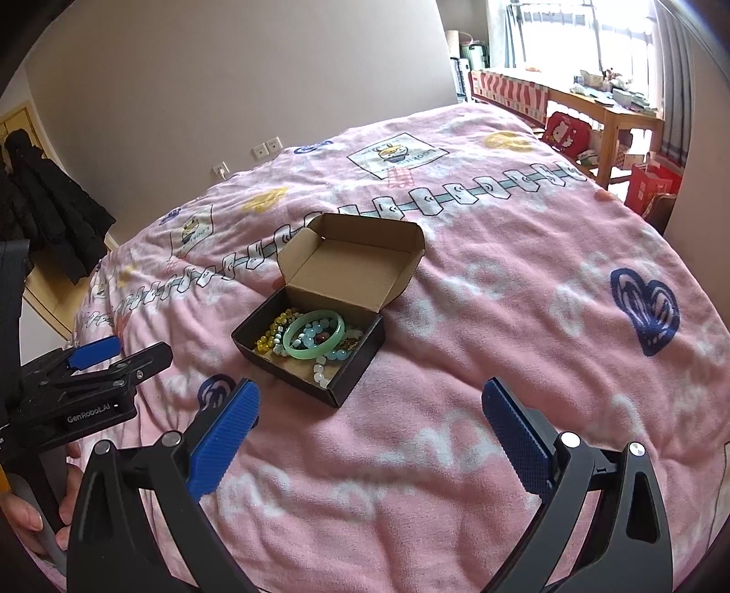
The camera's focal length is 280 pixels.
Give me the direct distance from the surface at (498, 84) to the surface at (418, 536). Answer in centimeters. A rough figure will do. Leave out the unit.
184
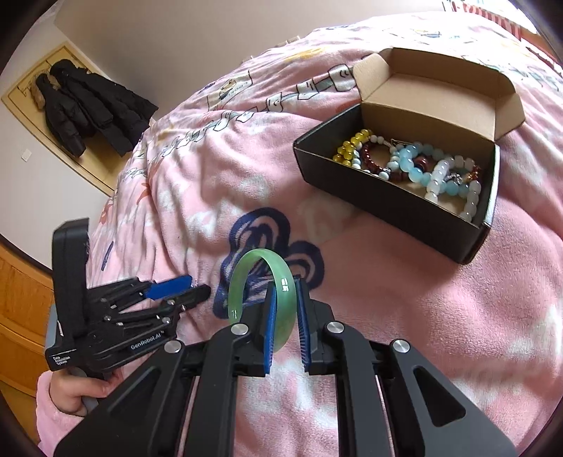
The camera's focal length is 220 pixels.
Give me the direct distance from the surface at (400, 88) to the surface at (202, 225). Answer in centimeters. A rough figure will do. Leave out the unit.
28
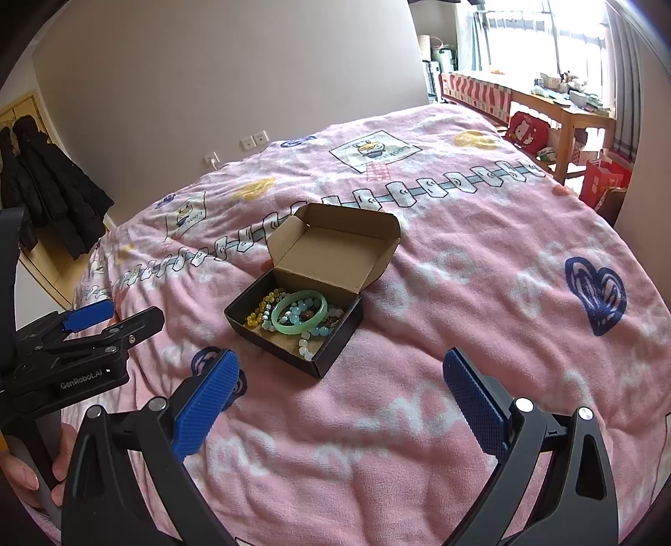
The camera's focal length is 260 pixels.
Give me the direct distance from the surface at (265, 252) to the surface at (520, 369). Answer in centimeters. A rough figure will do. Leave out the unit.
40
